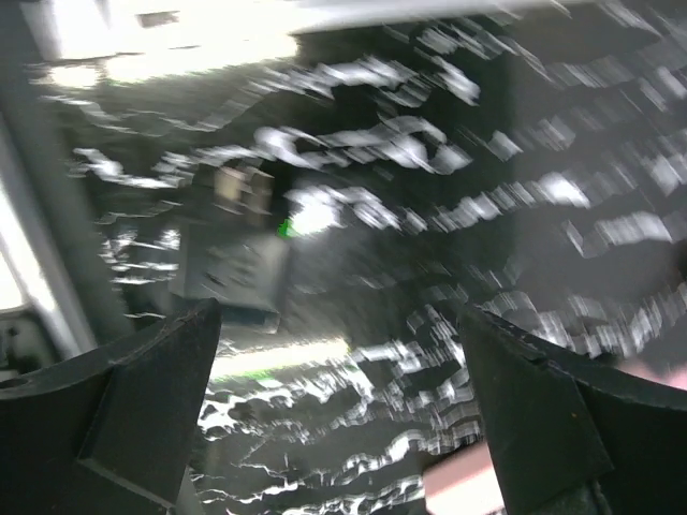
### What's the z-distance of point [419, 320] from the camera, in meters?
Around 0.303 m.

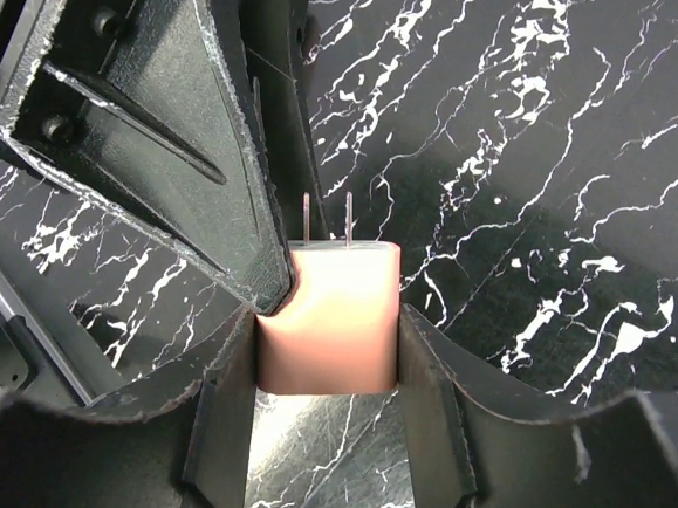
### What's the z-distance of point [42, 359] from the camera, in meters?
Around 0.396 m.

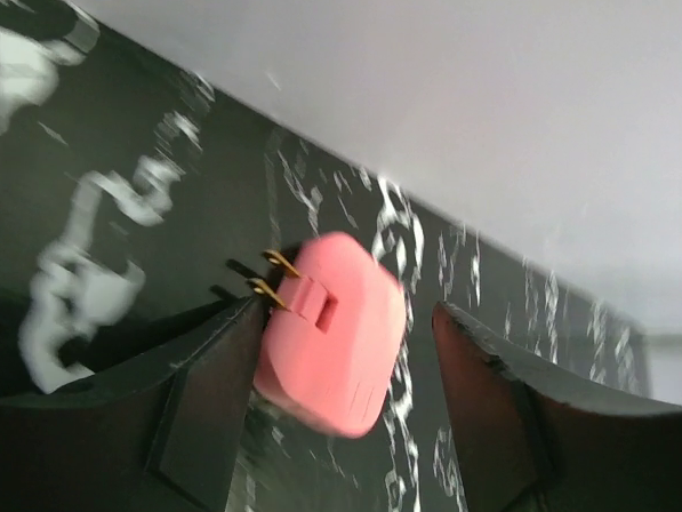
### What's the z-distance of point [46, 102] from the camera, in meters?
Around 0.117 m.

